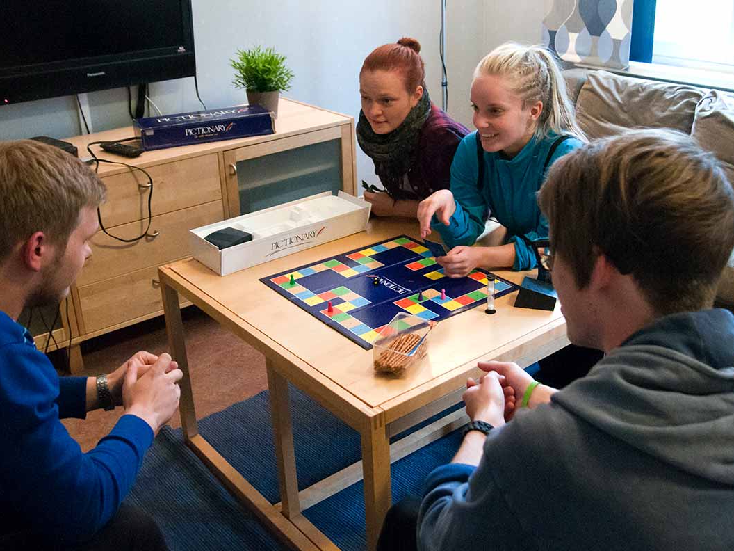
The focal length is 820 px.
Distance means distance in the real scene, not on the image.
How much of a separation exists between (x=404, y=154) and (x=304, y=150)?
0.88 metres

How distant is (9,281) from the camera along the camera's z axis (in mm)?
1303

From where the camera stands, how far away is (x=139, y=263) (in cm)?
285

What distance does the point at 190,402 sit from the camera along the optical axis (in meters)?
2.39

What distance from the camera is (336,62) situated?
378 cm

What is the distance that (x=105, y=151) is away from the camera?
9.39ft

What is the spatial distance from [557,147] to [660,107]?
136 cm

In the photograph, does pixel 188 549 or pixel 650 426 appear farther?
pixel 188 549

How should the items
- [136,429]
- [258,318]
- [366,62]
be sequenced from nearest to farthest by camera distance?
[136,429], [258,318], [366,62]

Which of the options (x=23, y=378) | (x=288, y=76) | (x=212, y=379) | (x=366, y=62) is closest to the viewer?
(x=23, y=378)

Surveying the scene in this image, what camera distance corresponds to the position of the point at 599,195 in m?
1.02

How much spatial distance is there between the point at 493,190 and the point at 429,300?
457 mm

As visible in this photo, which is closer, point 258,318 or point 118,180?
point 258,318

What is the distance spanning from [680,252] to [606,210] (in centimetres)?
10

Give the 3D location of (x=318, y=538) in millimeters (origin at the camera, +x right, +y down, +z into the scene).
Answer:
(-118, 641, 2004)

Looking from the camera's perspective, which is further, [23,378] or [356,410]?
[356,410]

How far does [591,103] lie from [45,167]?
2.58 meters

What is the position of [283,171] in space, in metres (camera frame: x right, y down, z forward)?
(-0.32, -0.40, 3.17)

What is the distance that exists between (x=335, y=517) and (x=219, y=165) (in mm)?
1368

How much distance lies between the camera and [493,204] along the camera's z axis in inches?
86.4

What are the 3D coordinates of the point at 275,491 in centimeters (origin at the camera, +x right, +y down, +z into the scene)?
(-25, 59, 225)

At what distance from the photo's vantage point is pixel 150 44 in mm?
3061

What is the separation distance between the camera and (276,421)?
79.8 inches
